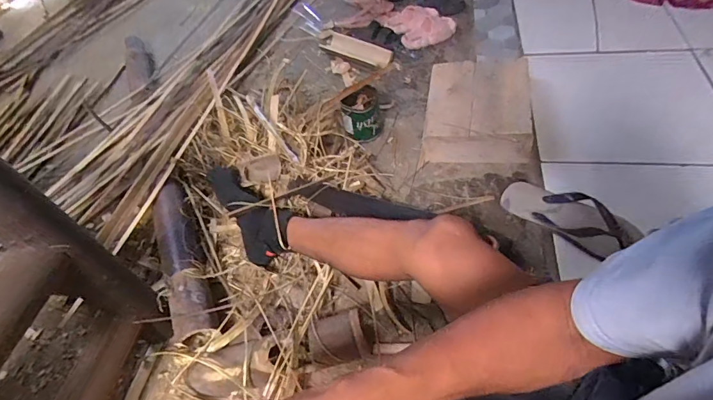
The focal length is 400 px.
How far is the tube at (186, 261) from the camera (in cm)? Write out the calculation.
Endpoints: (170, 180), (196, 331)
Actual size ≈ 31.6 cm
Apparent size = √((196 - 170)² + (331 - 180)²) = 153 px
Distance = focal length × actual size / apparent size = 400 × 31.6 / 153 = 82.6 cm
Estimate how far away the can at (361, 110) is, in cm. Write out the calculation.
Endpoints: (365, 85), (365, 141)
Actual size ≈ 14.5 cm
Apparent size = 141 - 85 = 56 px
Distance = focal length × actual size / apparent size = 400 × 14.5 / 56 = 103.6 cm
